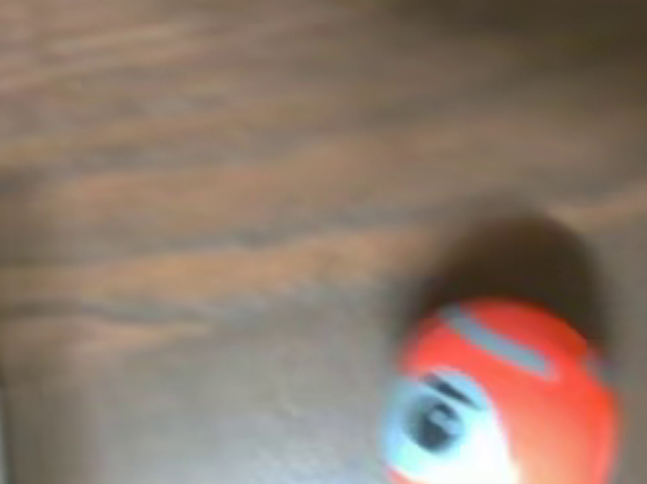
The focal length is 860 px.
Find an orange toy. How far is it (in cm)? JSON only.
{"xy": [503, 411], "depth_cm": 18.9}
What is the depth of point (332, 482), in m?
0.248
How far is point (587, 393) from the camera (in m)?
0.198
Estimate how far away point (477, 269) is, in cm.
24.3
